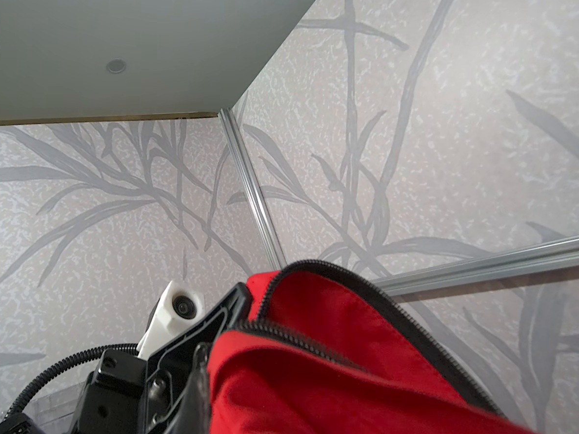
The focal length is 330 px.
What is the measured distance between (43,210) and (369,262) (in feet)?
2.267

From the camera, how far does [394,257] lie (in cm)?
70.0

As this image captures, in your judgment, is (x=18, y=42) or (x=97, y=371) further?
(x=18, y=42)

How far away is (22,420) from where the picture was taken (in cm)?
18.1

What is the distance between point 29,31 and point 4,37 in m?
0.135

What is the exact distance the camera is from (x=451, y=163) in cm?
60.2

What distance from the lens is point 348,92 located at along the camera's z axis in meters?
0.699

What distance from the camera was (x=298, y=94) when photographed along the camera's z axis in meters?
0.782

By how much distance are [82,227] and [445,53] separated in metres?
0.731

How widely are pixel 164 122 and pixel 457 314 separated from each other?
752 mm

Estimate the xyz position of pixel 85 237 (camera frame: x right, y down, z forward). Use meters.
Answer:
(-0.440, 0.044, 0.636)

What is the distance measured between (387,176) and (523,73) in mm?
230

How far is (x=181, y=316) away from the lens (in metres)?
0.229

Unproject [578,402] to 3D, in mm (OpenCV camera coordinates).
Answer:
(366, 226, 556)

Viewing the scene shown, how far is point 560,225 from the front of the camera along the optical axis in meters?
0.531

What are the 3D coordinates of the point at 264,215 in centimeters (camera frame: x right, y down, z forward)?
(-7.5, -0.5, 92.2)

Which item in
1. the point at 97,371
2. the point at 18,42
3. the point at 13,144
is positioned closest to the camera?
the point at 97,371

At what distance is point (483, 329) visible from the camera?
0.618 meters

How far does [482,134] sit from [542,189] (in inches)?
3.93

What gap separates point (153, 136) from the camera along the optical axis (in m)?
0.811

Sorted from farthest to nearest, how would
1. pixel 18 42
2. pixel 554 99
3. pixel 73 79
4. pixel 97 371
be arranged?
pixel 73 79, pixel 18 42, pixel 554 99, pixel 97 371

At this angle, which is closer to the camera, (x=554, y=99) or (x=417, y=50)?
(x=554, y=99)
